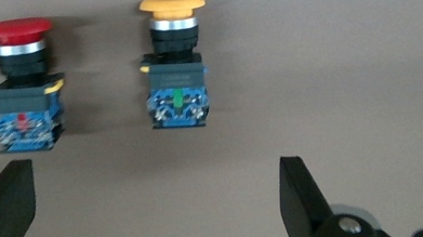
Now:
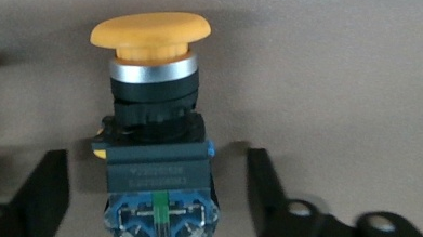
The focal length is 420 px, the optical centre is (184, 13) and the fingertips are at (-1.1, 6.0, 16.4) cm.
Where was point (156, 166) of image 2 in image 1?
[175, 75]
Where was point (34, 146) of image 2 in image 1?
[103, 72]
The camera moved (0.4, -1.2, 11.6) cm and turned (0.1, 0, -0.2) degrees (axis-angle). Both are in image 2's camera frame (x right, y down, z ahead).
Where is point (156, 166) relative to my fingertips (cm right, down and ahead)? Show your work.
In image 1: (175, 75)
Lens distortion: small
Without the rotation = (175, 75) rotated by (-0.1, 0, 0.2) degrees = (175, 76)
Disparity in y = 76 - 166 = -90 px
Pixels from centre = 76 - 13 = 63 px
Depth = (focal length * move down - pixels from centre * move ahead) / disparity = (420 * (-1.2) - 63 * 11.6) / (-90) = (-504 - 730.8) / (-90) = -1234.8 / (-90) = 13.7 cm
Right of the camera = (x - centre x) * depth / focal length = (156 - 184) * 13.7 / 420 = -0.9 cm
Down from the camera = (y - centre y) * depth / focal length = (166 - 13) * 13.7 / 420 = 5.0 cm
From the fingertips = (right, down, depth) - fingertips = (-0.9, 5.0, 13.7) - (-1.1, 6.0, 16.4) = (0.2, -1.0, -2.7) cm
Would closing now pinch that exact spot? maybe
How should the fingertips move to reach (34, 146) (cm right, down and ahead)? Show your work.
In image 1: (103, 72)
Lens distortion: small
Without the rotation = (103, 72) rotated by (-0.1, 0, 0.2) degrees = (103, 72)
Disparity in y = 72 - 146 = -74 px
Pixels from centre = 72 - 13 = 59 px
Depth = (focal length * move down - pixels from centre * move ahead) / disparity = (420 * (-1.2) - 59 * 11.6) / (-74) = (-504 - 684.4) / (-74) = -1188.4 / (-74) = 16.1 cm
Right of the camera = (x - centre x) * depth / focal length = (34 - 184) * 16.1 / 420 = -5.8 cm
Down from the camera = (y - centre y) * depth / focal length = (146 - 13) * 16.1 / 420 = 5.1 cm
From the fingertips = (right, down, depth) - fingertips = (-5.8, 5.1, 16.1) - (-1.1, 6.0, 16.4) = (-4.7, -0.9, -0.3) cm
Would closing now pinch that exact spot? maybe
